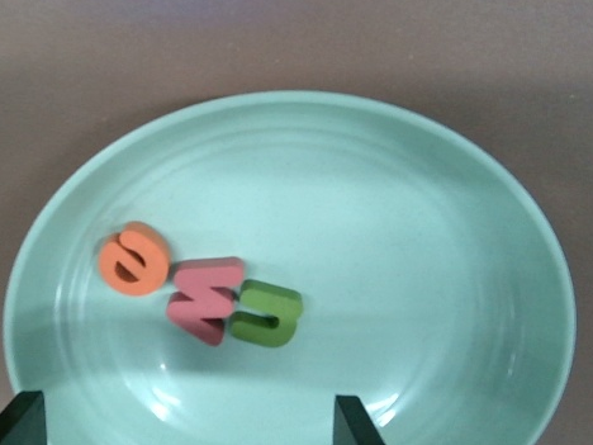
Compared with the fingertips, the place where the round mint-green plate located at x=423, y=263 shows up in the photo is higher.
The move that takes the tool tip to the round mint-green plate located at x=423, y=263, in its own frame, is 8.3 centimeters to the right, 4.5 centimeters up and 1.8 centimeters forward.
